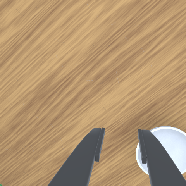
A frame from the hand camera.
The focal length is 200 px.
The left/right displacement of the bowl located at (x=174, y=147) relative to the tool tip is 0.079 m to the right.
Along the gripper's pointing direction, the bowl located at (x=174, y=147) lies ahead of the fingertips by 0.148 m.
